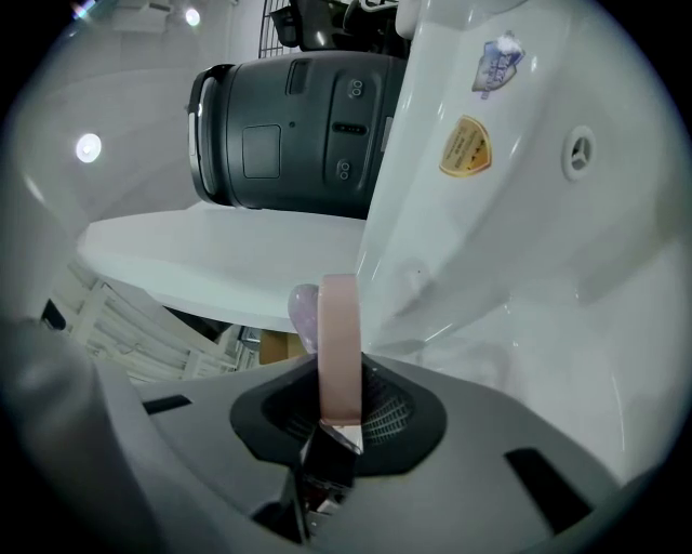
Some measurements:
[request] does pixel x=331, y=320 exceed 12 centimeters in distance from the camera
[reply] No.
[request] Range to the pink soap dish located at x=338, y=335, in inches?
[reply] 3.6 inches.
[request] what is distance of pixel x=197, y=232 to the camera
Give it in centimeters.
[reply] 35.9 centimeters.
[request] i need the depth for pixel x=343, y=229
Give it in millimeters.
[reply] 435 millimeters.
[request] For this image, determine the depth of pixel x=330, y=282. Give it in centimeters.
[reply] 10.0 centimeters.
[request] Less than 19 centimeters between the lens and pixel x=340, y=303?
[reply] Yes.
